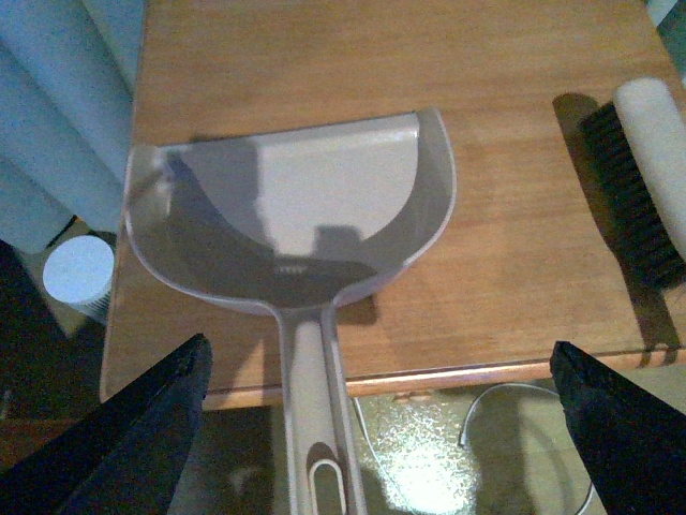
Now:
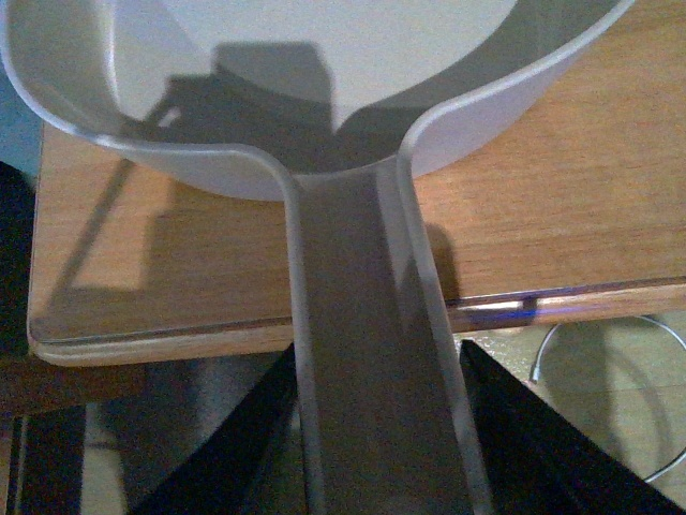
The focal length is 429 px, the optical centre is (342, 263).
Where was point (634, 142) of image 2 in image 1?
[464, 288]
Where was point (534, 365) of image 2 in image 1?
[462, 431]
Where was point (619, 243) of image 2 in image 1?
[454, 344]
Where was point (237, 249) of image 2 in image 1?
[242, 343]
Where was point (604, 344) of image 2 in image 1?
[518, 413]
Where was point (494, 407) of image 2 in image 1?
on the gripper
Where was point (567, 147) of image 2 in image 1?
[429, 289]
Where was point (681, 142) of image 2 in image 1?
[487, 289]
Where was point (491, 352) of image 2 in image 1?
[426, 420]
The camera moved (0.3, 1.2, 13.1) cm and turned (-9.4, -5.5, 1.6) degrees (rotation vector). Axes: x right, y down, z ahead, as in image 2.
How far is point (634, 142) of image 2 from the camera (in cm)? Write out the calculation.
Same point in image 1: (464, 288)
Lens distortion: small
Corrected for the turn = (464, 288) rotated by (9.4, 5.5, -1.6) degrees = (510, 213)
Shift in x = 510 - 634 = -124 px
Pixels from centre = 510 - 342 = 168 px
Depth = (focal length × move right - pixels from centre × move ahead) / shift = (429 × 0.3 - 168 × 13.1) / (-124) = (128.7 - 2200.8) / (-124) = -2072.1 / (-124) = 16.7 cm
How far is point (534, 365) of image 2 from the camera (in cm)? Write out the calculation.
Same point in image 1: (462, 431)
Lens distortion: small
Corrected for the turn = (462, 431) rotated by (9.4, 5.5, -1.6) degrees = (504, 354)
Shift in x = 504 - 534 = -30 px
Pixels from centre = 504 - 342 = 162 px
Depth = (focal length × move right - pixels from centre × move ahead) / shift = (429 × 0.3 - 162 × 13.1) / (-30) = (128.7 - 2122.2) / (-30) = -1993.5 / (-30) = 66.5 cm
